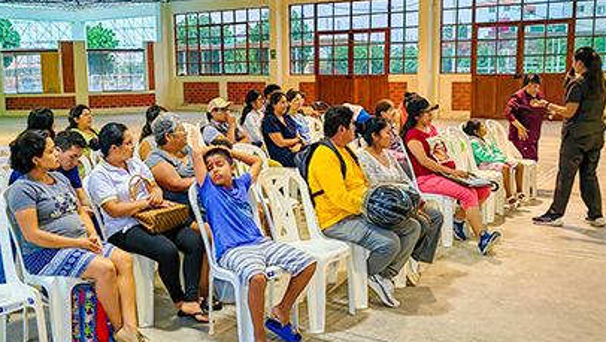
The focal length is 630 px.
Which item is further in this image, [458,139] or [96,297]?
[458,139]

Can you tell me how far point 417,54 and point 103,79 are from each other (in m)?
8.79

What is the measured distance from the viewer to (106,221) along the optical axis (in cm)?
329

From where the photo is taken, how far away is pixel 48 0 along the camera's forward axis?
18.9 m

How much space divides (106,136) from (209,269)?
0.90m

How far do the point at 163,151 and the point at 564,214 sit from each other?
3.76 m

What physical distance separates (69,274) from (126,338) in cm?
40

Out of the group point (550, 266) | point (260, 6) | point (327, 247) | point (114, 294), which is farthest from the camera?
point (260, 6)

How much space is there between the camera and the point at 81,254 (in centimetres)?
288

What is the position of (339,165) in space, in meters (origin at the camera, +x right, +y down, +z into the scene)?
(0.20, -0.03, 3.54)

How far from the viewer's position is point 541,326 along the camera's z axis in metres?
3.36

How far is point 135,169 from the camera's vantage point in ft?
11.5

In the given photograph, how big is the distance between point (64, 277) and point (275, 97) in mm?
2898

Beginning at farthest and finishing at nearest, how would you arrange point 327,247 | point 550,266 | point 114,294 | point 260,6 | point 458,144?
point 260,6, point 458,144, point 550,266, point 327,247, point 114,294

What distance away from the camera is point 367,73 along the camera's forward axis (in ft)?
51.5

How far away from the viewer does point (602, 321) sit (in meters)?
3.43

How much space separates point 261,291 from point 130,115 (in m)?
15.4

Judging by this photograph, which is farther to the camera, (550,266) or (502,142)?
(502,142)

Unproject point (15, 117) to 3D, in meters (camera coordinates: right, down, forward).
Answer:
(-7.88, -1.47, 16.64)

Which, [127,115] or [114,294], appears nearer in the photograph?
[114,294]

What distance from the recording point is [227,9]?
17535 millimetres

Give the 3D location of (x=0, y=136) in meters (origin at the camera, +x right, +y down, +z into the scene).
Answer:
(-5.76, -0.65, 11.55)

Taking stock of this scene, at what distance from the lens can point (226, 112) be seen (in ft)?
18.3
